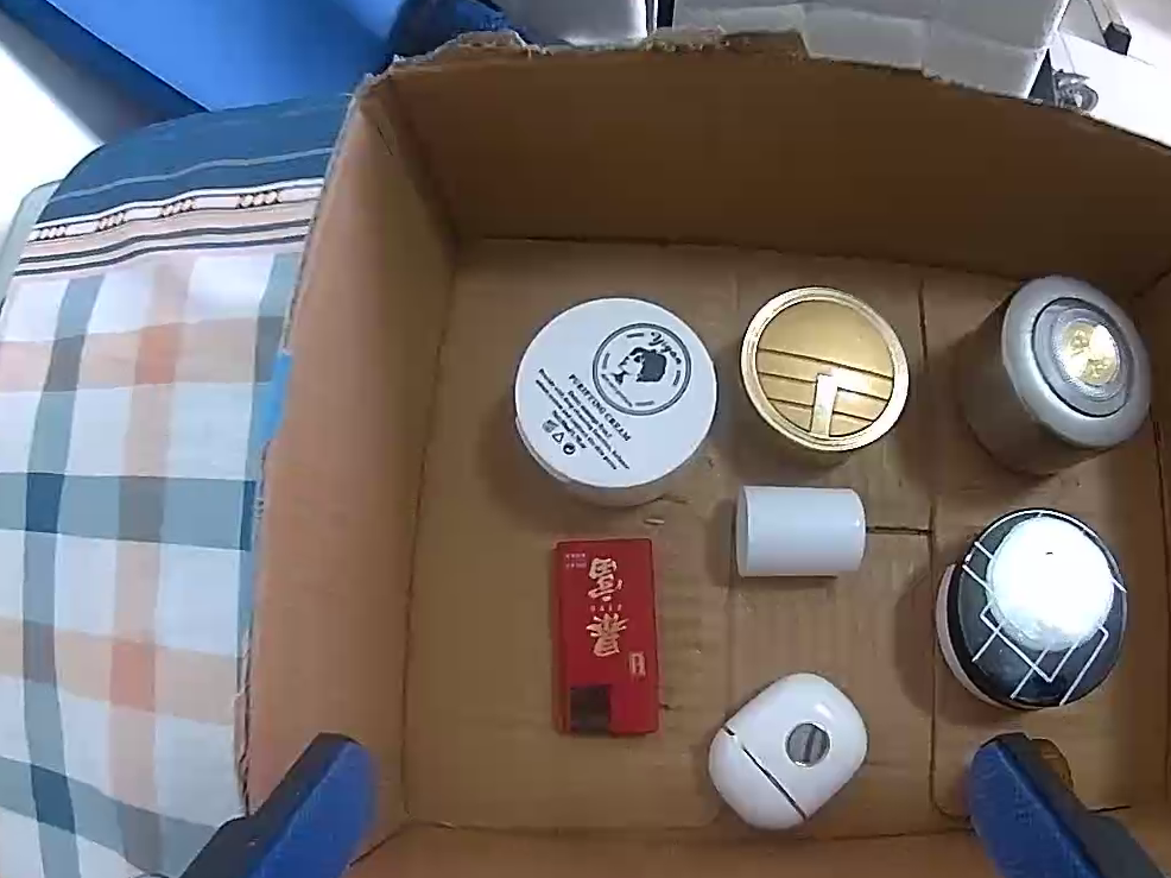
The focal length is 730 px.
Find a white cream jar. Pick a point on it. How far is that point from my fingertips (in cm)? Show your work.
Where the fingertips would meet: pixel (665, 715), depth ~ 13.1 cm
White cream jar: pixel (614, 402), depth ~ 23.9 cm
Ahead = object depth - fingertip depth = 23.9 - 13.1 = 10.8 cm
Right of the fingertips ~ -1.7 cm
Down from the fingertips ~ -7.5 cm
Distance = sqrt(ahead**2 + right**2 + down**2) = sqrt(10.8**2 + (-1.7)**2 + (-7.5)**2) = 13.3 cm
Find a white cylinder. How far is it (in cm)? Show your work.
Location: (801, 530)
Edge pixels: (735, 532), (866, 532)
Apparent size = 866 - 735 = 131 px
Actual size ~ 4.7 cm
Depth = focal length * actual size / apparent size = 730 * 4.7 / 131 = 26.2 cm
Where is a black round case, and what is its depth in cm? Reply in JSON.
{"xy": [1032, 614], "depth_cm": 24.0}
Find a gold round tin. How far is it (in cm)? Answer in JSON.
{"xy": [827, 370], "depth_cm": 25.7}
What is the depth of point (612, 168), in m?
0.244
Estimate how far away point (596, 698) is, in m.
0.250
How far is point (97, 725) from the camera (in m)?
0.250
